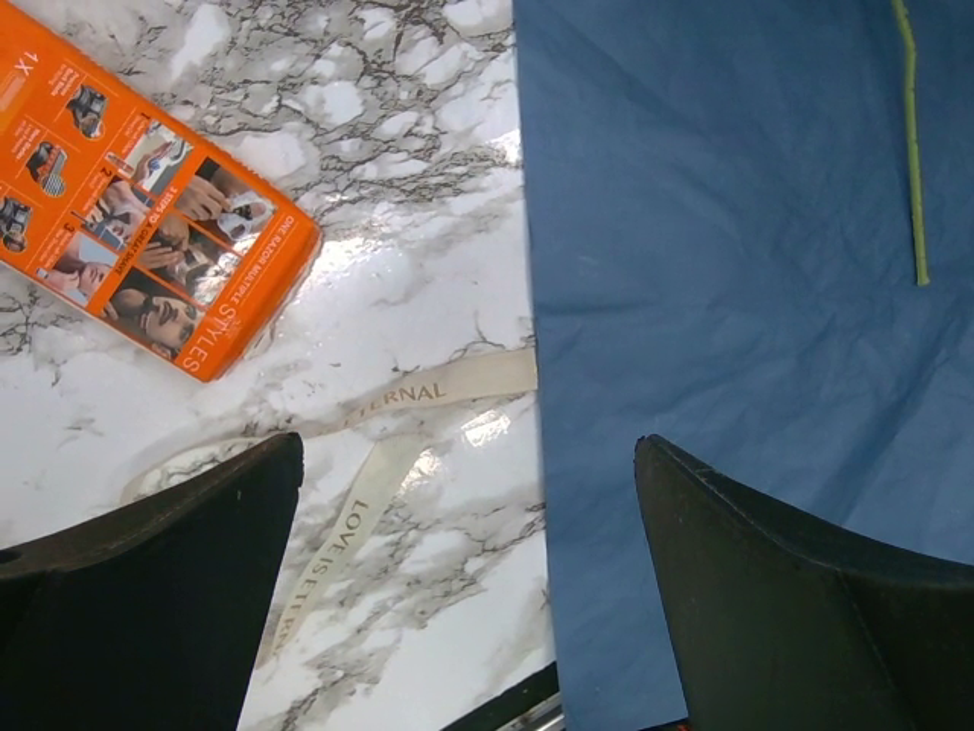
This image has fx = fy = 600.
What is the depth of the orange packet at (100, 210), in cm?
28.6
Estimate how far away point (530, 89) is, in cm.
32.8
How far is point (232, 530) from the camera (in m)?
0.110
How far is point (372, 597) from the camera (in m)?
0.361
